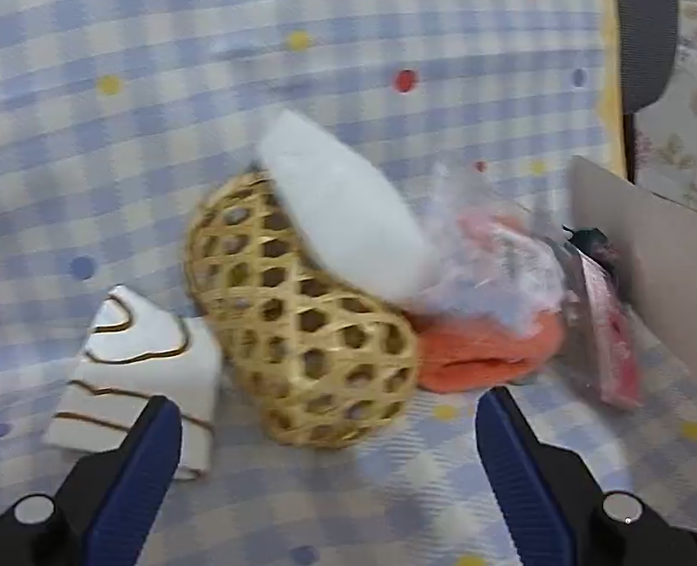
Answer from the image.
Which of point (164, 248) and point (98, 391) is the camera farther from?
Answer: Point (164, 248)
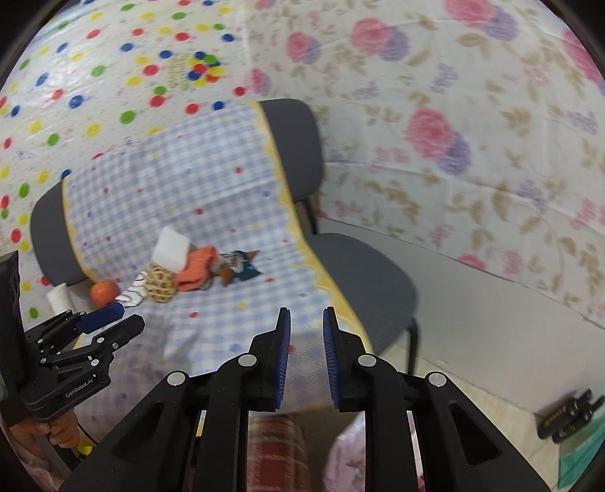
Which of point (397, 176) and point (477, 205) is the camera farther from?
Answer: Point (397, 176)
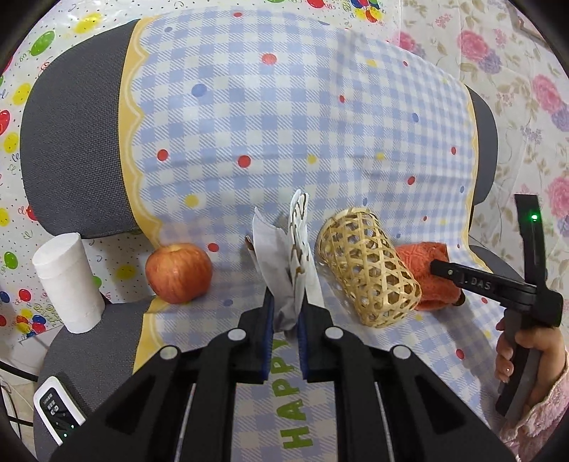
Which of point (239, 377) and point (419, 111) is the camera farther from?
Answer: Point (419, 111)
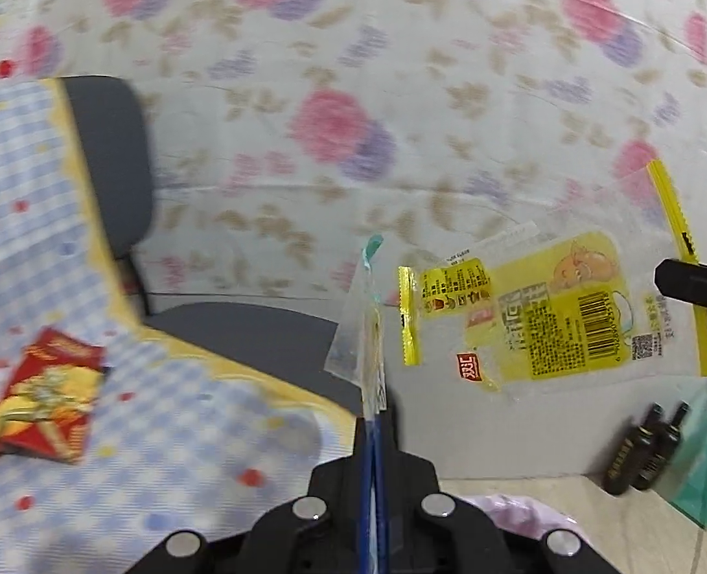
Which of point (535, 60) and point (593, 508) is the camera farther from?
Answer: Point (593, 508)
